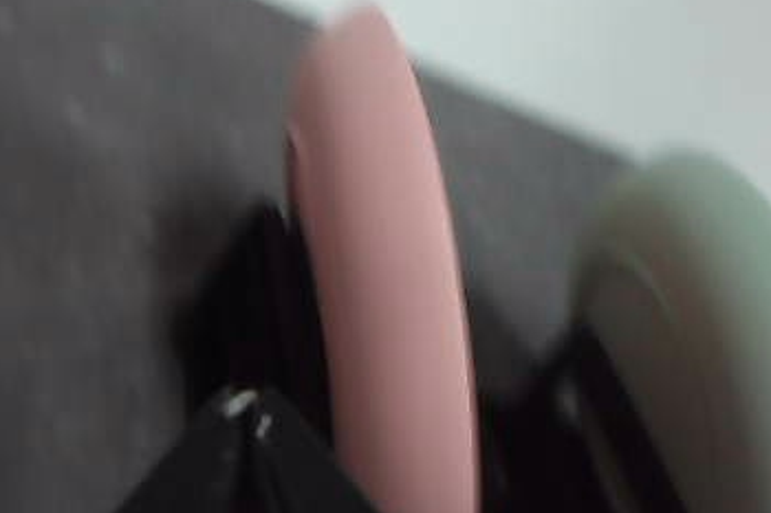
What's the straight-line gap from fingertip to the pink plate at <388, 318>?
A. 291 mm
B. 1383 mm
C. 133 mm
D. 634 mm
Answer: C. 133 mm
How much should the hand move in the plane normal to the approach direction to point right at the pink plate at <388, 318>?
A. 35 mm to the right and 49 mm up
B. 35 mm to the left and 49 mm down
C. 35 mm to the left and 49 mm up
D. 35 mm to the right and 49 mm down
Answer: D. 35 mm to the right and 49 mm down
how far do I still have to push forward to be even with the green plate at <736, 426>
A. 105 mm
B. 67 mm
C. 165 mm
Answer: C. 165 mm
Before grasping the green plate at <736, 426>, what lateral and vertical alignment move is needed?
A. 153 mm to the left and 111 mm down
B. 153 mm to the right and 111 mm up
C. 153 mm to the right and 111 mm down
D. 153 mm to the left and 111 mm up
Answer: C. 153 mm to the right and 111 mm down
